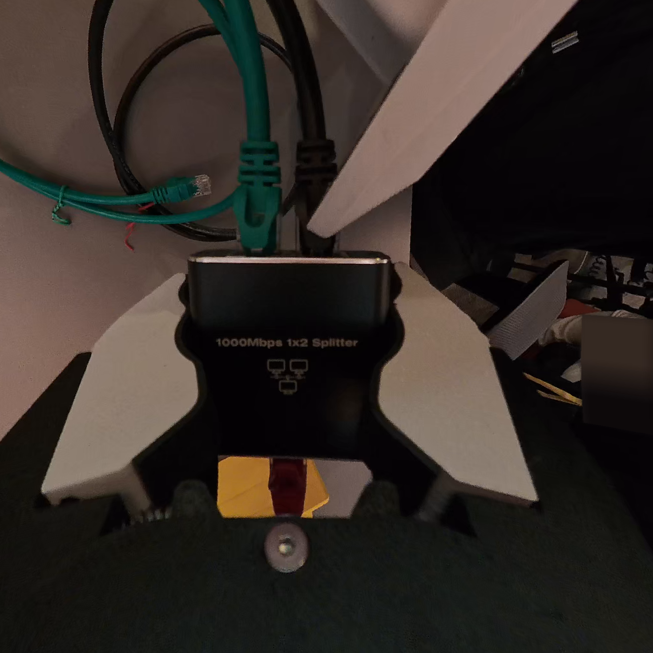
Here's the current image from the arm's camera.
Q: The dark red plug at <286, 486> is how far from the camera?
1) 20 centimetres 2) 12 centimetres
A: 2)
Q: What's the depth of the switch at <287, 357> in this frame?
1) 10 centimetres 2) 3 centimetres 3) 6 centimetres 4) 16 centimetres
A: 1)
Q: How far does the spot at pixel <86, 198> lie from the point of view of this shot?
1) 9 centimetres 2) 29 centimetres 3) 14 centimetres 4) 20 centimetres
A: 4)
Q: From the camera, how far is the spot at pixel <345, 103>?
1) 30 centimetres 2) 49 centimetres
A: 1)
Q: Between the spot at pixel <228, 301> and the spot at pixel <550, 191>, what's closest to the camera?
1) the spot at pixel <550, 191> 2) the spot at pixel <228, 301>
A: 2)
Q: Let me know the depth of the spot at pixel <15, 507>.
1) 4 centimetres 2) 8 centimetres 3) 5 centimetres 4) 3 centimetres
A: 3)
